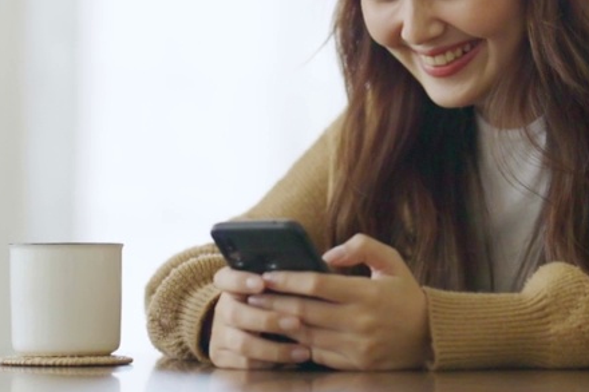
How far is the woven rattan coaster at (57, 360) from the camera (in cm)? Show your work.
Edge pixels: (0, 363), (133, 360)
Actual size ≈ 10.0 cm
Apparent size = √((133 − 0)² + (363 − 360)²) = 133 px
Focal length ≈ 1590 px
Distance = focal length × actual size / apparent size = 1590 × 10.0 / 133 = 119.5 cm
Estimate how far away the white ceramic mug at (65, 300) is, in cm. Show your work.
Edge pixels: (64, 242), (64, 359)
Actual size ≈ 8.9 cm
Apparent size = 359 − 242 = 117 px
Distance = focal length × actual size / apparent size = 1590 × 8.9 / 117 = 120.9 cm
